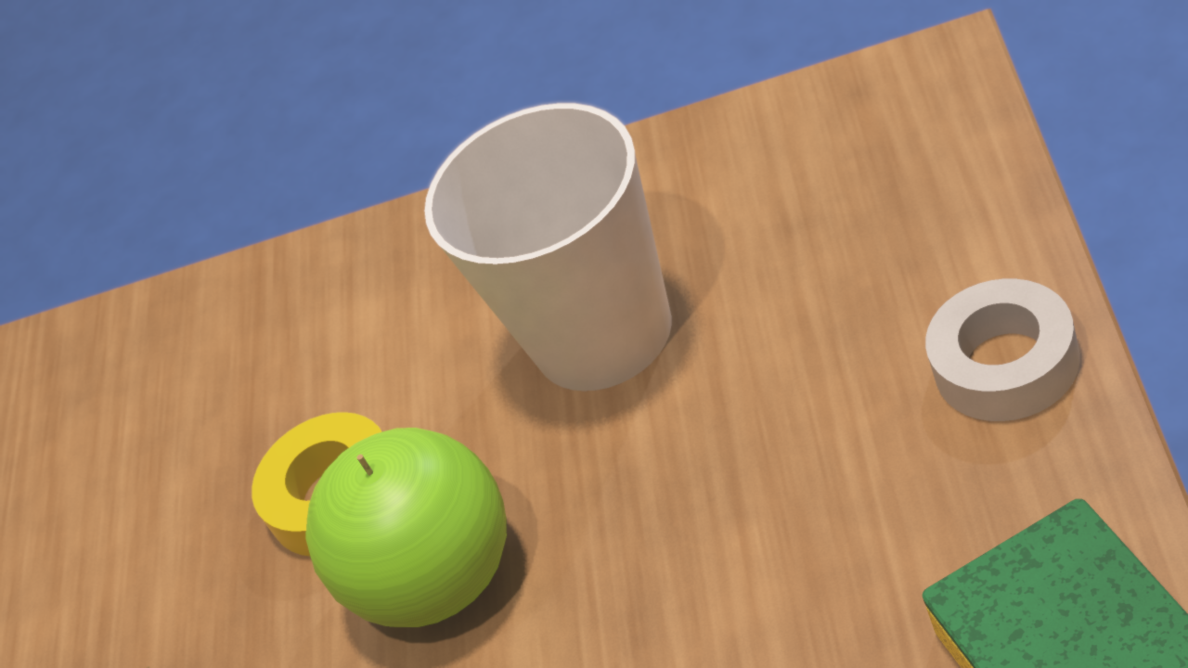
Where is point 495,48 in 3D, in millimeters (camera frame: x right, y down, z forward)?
(-129, -372, 2517)

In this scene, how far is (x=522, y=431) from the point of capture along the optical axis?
2.728ft

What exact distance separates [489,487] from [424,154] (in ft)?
5.570

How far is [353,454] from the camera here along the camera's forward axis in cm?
75.4

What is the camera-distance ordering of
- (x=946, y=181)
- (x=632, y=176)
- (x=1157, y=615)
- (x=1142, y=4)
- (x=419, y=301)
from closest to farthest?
(x=1157, y=615), (x=632, y=176), (x=946, y=181), (x=419, y=301), (x=1142, y=4)

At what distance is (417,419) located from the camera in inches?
33.72

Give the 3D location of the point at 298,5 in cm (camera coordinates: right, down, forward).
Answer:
(-41.9, -46.6, 273.3)

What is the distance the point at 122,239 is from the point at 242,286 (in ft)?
5.290

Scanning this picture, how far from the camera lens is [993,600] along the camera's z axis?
2.202 feet

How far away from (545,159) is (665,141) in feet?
0.369

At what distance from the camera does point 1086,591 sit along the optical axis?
66.2 cm

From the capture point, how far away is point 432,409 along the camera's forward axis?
0.858 m

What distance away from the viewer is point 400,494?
0.732 metres

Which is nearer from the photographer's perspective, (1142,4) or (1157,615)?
(1157,615)

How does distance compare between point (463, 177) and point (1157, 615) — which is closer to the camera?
point (1157, 615)

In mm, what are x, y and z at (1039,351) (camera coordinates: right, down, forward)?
(172, 7, 746)

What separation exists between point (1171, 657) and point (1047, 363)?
5.62 inches

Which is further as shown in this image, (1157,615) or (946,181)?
(946,181)

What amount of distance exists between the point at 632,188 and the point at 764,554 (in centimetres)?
15.4

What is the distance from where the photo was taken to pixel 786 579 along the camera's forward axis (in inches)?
29.03

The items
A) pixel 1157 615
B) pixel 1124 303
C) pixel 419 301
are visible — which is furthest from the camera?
pixel 1124 303

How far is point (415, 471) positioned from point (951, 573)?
8.07 inches

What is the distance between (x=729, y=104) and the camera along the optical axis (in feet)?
3.046
